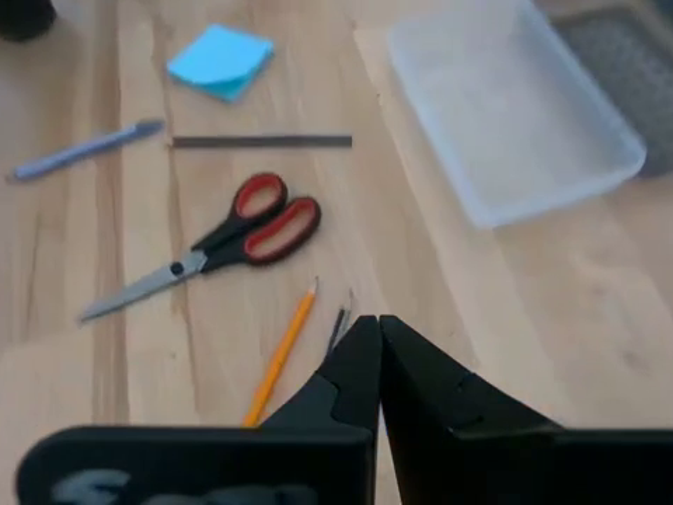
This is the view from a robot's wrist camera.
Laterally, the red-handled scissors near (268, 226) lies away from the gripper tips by 2 in left.
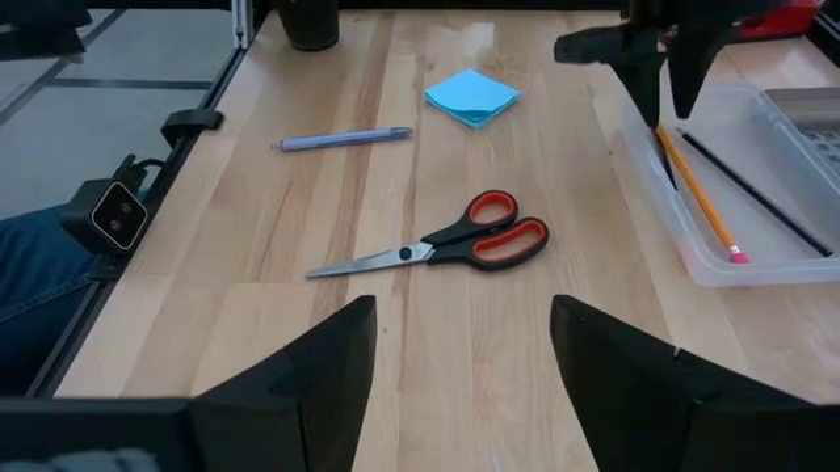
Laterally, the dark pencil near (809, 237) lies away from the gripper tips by 12 in right.
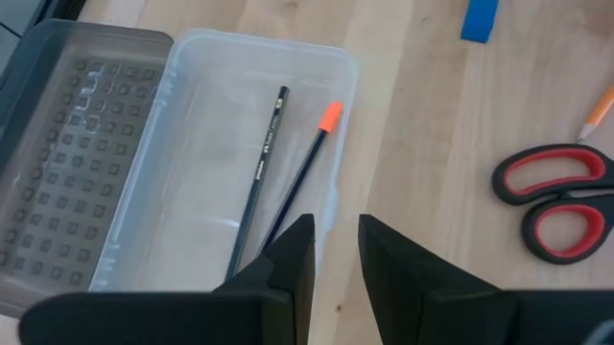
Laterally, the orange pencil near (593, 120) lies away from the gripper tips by 7 in right.
